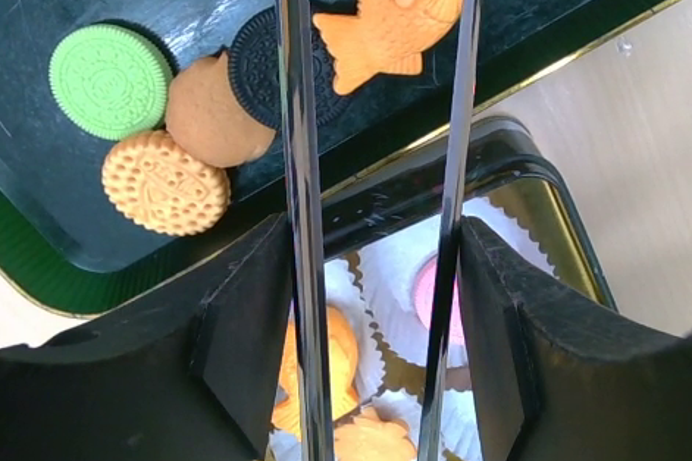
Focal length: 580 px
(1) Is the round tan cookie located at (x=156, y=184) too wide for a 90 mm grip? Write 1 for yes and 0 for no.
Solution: 0
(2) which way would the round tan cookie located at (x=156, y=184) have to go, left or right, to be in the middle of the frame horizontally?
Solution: Right
